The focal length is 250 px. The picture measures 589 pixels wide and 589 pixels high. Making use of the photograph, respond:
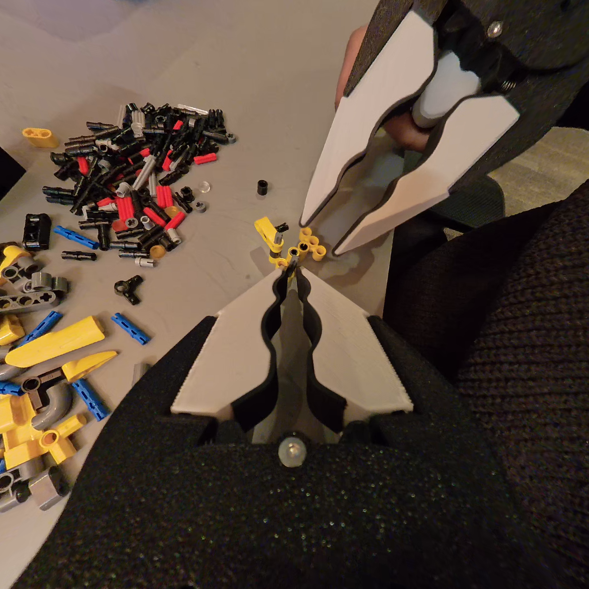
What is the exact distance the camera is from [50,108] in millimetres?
175

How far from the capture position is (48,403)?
12.2cm

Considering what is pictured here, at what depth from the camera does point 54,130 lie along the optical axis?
0.170 metres

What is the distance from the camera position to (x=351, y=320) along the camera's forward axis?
9.4 cm

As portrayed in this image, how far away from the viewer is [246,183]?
0.185 m

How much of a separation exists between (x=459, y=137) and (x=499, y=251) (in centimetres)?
10.4

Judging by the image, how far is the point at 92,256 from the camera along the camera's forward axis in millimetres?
146

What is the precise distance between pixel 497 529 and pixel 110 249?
19.9 cm

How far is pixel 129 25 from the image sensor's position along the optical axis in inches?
8.31

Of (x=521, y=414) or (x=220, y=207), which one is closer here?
(x=521, y=414)

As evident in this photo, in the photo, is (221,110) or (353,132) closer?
(353,132)

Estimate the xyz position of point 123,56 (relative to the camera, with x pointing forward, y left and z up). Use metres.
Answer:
(0.200, 0.139, 0.193)

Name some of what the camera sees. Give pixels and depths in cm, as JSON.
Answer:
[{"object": "dark pin", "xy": [292, 262], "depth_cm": 15.2}]

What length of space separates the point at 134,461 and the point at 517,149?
18.3 centimetres

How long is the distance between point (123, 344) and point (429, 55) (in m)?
0.209

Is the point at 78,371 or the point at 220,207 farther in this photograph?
the point at 220,207

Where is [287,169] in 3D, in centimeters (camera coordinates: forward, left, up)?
(19.6, 0.6, 9.9)

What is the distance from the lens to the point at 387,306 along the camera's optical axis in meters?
0.190
